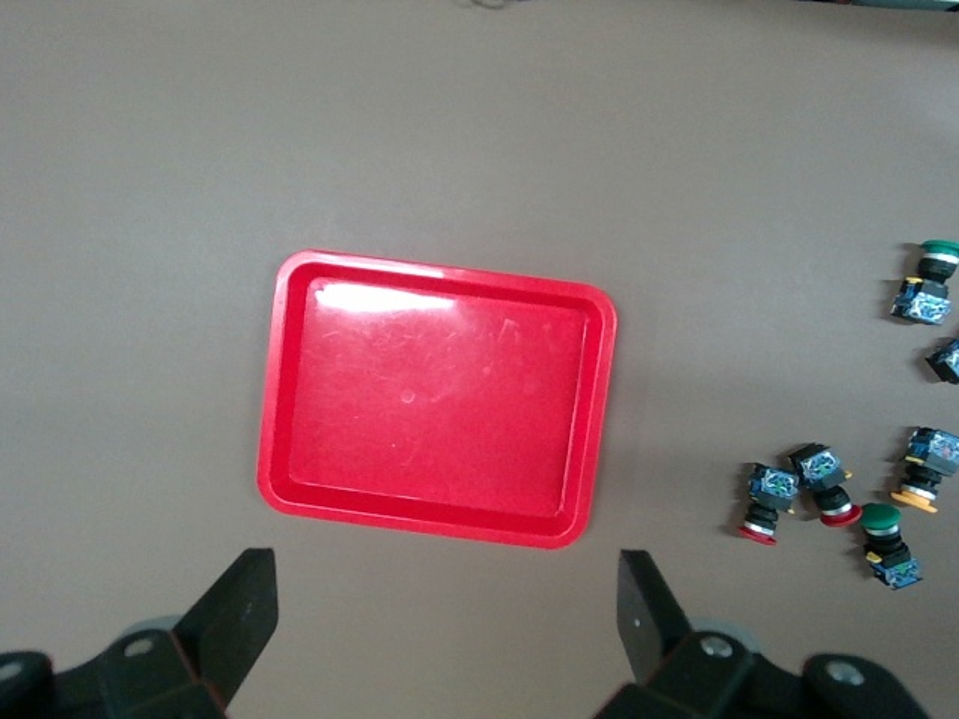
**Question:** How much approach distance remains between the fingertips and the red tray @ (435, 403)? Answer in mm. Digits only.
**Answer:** 435

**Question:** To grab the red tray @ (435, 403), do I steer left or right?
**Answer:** left

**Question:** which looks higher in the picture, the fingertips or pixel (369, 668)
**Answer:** the fingertips

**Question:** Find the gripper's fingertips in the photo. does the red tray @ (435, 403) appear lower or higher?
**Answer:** higher

